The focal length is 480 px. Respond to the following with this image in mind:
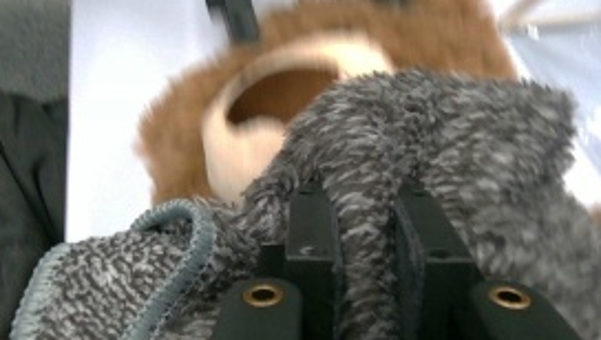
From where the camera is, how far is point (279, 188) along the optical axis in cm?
10.1

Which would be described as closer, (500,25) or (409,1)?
(409,1)

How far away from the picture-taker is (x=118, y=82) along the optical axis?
26.9cm

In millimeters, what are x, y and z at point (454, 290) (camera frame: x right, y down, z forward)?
(23, 18, 71)

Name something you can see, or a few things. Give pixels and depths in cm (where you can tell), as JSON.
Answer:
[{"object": "muzzle", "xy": [283, 111]}, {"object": "sweater", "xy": [361, 283], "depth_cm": 8.4}]

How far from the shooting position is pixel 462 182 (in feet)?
0.320

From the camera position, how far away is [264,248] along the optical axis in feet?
0.289

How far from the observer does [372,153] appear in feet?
0.320

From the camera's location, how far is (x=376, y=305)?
0.268 ft

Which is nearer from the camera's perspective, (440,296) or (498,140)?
(440,296)

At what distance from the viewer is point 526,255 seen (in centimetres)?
9.0

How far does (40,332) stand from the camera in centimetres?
8.1

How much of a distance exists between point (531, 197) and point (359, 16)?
0.094 metres

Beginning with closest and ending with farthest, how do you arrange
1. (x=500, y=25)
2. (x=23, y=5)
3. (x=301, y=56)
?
(x=301, y=56) → (x=500, y=25) → (x=23, y=5)

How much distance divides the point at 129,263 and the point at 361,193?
0.045 m

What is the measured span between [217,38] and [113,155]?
0.104 meters

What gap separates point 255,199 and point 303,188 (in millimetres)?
11

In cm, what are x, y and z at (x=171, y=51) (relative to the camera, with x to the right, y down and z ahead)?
(-7.7, -7.0, 28.9)
